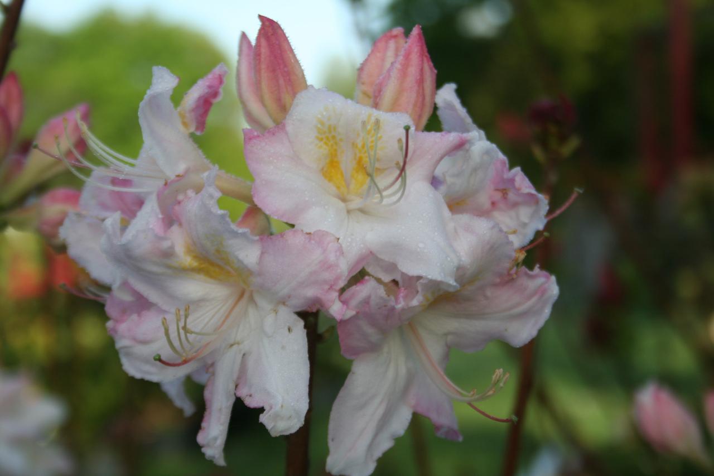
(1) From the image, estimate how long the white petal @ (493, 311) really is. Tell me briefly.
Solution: Looks like 3.9 cm.
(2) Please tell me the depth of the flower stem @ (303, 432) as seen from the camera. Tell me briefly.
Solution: Maybe 31.6 cm.
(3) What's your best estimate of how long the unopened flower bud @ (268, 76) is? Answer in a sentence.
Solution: I'd say 3.1 cm.
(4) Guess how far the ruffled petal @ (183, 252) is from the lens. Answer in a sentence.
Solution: Its depth is about 31.8 cm.
